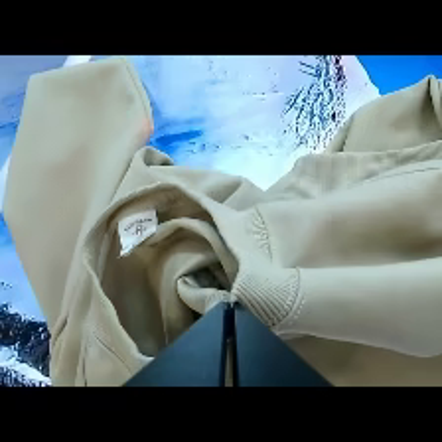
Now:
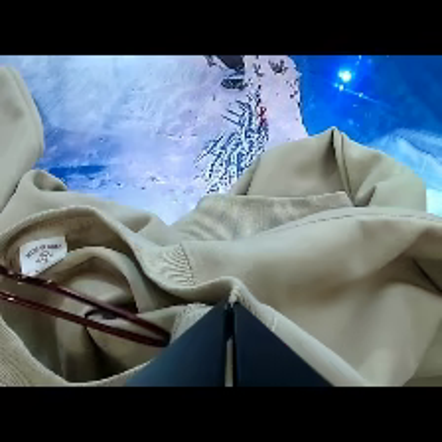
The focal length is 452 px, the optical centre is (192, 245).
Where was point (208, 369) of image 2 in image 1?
on the gripper
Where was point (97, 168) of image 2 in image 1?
[196, 133]
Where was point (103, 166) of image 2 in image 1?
[201, 130]
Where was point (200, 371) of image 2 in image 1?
on the gripper
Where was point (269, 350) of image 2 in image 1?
on the gripper
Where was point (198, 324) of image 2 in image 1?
on the gripper
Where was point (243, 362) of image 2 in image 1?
on the gripper
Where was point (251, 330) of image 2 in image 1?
on the gripper
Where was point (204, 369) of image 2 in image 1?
on the gripper
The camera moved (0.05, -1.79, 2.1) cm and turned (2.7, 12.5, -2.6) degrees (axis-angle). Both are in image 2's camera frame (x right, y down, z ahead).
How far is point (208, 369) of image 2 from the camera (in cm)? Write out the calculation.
In image 1: it moves with the camera, so can't triangulate
Depth by eye ~ 11.3 cm
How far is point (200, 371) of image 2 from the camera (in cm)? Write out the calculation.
In image 1: it moves with the camera, so can't triangulate
Depth by eye ~ 11.0 cm
